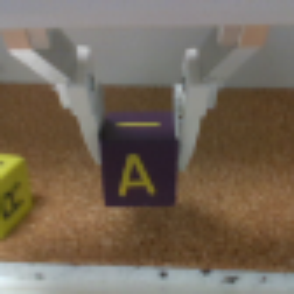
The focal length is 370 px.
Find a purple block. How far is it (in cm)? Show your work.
Location: (141, 162)
Edge pixels: (138, 113), (138, 204)
Size in the image = 204 − 113 = 91 px
True size ≈ 4.9 cm
Distance = focal length × true size / size in the image = 370 × 4.9 / 91 = 19.9 cm
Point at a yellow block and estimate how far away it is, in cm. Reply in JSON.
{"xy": [15, 194], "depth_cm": 20.8}
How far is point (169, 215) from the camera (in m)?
0.218
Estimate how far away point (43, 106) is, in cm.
37.6
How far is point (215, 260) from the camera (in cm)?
18.6
